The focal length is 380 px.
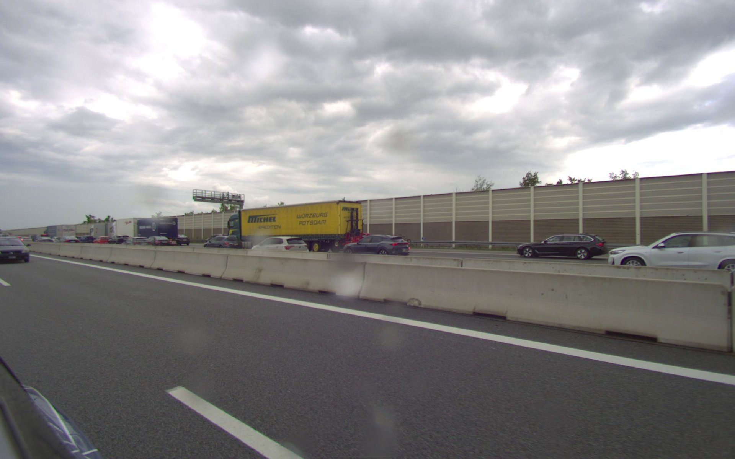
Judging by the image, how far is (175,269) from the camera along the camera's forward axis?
581 inches

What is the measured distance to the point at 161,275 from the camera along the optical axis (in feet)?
44.2

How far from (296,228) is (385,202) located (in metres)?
17.5

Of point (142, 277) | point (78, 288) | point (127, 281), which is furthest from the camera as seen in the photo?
point (142, 277)

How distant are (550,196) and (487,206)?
5964 mm

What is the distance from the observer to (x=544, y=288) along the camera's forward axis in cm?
607

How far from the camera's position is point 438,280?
290 inches

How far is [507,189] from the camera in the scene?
1461 inches

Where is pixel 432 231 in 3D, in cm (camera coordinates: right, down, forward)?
(783, 31, 4224)

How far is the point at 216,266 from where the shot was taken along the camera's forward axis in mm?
12980

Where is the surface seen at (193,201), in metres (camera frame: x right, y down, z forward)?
(-25.52, -4.01, 57.99)

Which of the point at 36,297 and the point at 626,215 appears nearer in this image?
the point at 36,297

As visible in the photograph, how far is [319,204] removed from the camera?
98.7 feet

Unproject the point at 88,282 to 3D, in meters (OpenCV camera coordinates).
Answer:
(-8.54, 1.66, 11.92)

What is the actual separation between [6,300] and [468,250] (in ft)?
98.0

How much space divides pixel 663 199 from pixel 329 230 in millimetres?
25594

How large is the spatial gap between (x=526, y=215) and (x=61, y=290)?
3485 cm

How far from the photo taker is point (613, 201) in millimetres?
31305

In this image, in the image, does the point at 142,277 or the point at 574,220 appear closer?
the point at 142,277

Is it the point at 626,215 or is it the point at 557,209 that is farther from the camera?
the point at 557,209

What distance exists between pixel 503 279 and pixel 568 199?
31.4m

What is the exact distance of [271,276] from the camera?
10755mm

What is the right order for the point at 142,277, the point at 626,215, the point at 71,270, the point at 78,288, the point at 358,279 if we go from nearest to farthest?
the point at 358,279, the point at 78,288, the point at 142,277, the point at 71,270, the point at 626,215
